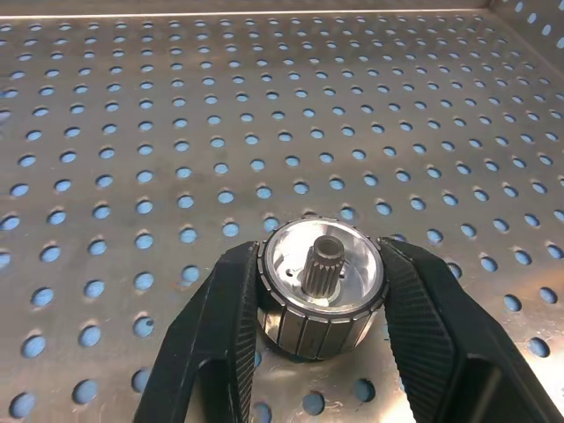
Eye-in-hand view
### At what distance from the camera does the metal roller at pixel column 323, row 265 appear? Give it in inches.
3.4 in

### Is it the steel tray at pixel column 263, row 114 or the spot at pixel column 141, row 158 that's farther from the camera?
the steel tray at pixel column 263, row 114

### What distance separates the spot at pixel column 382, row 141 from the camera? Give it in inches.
7.0 in

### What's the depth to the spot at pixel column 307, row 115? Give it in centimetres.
19.0 cm

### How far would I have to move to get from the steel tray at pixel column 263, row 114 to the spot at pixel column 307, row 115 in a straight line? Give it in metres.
0.024 m

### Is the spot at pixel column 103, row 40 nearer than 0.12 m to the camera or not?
nope

